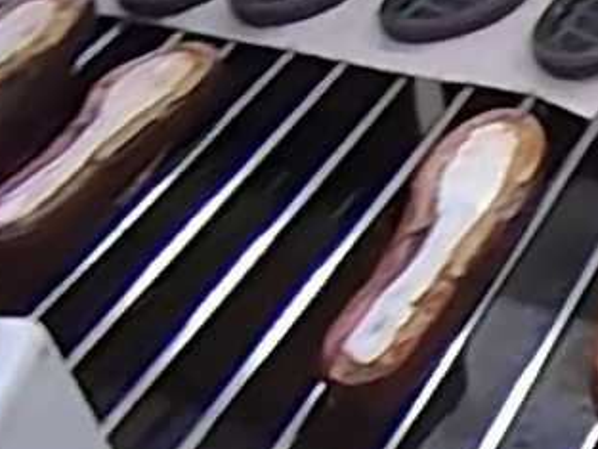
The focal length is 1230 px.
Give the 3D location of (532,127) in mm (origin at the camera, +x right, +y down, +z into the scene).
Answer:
(162, -68, 844)

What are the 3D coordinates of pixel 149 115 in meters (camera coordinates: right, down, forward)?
(-0.107, -0.081, 0.935)

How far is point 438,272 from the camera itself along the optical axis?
0.775m

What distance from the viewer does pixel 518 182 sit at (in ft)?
2.640

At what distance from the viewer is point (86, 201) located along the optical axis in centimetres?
94.6

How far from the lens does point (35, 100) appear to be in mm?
1015

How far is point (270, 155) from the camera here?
996 millimetres

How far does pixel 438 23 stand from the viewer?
42.31 inches

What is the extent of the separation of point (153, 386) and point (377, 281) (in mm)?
166

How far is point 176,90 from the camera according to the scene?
96.8 cm

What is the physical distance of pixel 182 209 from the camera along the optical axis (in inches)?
38.18

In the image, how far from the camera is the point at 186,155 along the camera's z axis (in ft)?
3.358

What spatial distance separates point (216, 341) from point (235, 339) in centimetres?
1.3

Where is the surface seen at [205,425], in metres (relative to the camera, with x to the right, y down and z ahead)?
(-0.057, 0.127, 0.810)
